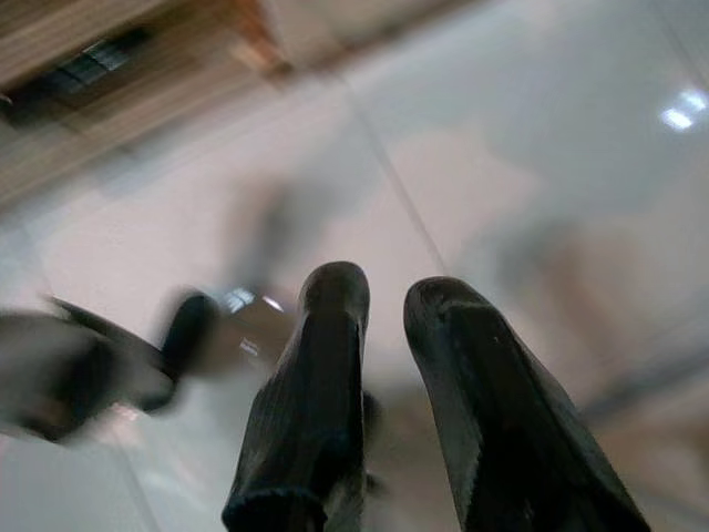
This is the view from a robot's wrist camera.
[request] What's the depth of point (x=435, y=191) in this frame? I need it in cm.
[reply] approximately 68.9 centimeters
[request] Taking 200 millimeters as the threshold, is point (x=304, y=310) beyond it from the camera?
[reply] nope
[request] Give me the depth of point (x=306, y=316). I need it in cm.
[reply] approximately 8.1 centimeters
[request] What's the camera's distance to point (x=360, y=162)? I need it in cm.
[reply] approximately 67.4 centimeters
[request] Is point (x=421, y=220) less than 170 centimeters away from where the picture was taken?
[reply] yep
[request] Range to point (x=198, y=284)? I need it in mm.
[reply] approximately 684 millimeters
